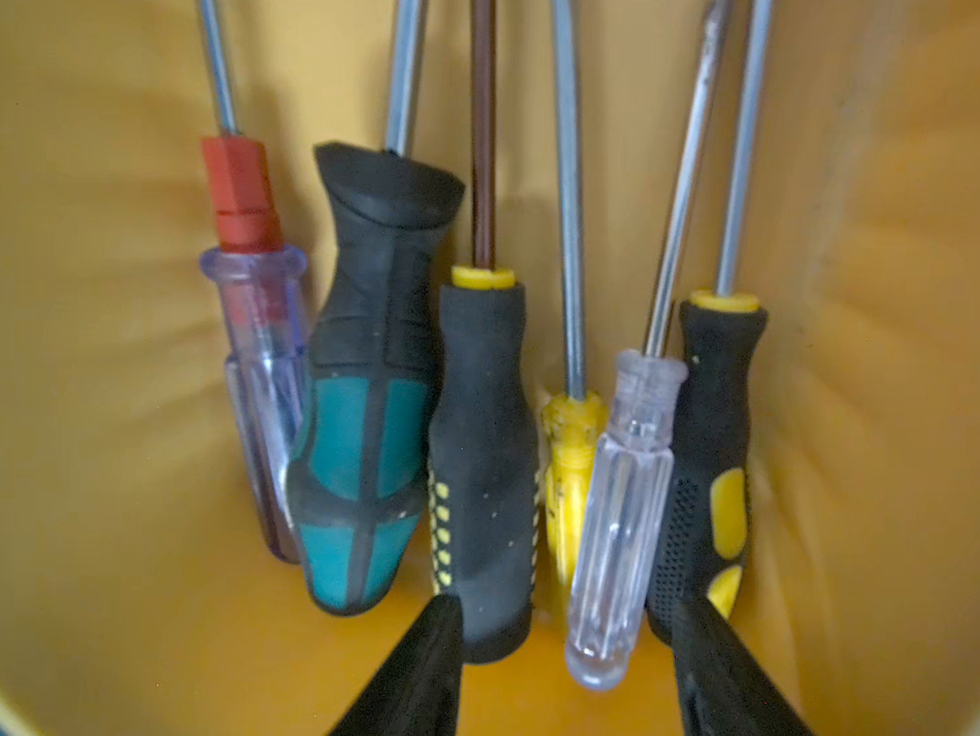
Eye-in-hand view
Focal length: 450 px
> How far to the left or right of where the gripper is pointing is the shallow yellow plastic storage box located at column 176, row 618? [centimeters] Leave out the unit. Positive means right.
-8.8
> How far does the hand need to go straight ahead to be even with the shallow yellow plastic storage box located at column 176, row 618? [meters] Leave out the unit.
0.006
